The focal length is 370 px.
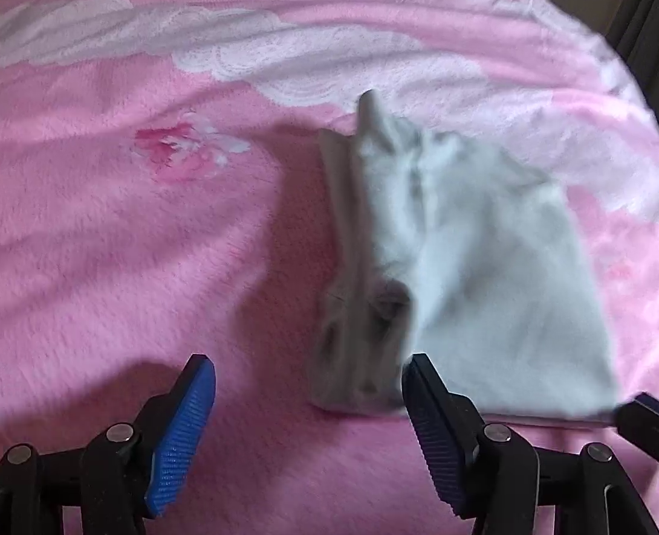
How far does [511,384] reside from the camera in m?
0.137

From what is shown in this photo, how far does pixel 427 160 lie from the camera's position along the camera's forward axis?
199mm

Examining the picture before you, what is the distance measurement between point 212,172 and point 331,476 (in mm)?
147

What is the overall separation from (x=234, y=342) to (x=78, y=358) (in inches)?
2.25

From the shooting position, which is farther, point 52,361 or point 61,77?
point 61,77

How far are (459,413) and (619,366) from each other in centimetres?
18.4

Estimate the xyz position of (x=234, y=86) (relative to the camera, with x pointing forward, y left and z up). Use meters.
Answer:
(0.228, 0.064, 0.125)

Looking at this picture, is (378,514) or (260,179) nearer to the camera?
(378,514)

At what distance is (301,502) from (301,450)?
0.057 feet

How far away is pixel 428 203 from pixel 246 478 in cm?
14.8

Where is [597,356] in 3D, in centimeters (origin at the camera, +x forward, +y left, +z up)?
(14.9, -13.6, -4.5)

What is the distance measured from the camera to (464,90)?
288 millimetres

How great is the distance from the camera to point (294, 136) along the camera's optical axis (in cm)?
21.6

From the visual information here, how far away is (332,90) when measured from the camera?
0.816 feet

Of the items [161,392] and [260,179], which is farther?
[260,179]

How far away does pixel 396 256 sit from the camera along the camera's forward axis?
0.137 m

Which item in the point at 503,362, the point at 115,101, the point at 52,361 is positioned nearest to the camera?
the point at 52,361

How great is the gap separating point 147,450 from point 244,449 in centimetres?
4.3

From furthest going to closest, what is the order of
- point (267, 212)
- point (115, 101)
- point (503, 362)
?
point (115, 101)
point (267, 212)
point (503, 362)

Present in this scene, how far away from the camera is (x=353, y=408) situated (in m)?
0.116

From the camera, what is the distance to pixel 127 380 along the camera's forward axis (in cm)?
10.6

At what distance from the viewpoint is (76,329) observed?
0.357 feet

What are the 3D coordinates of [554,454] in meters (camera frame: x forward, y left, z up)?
(0.070, -0.055, -0.045)
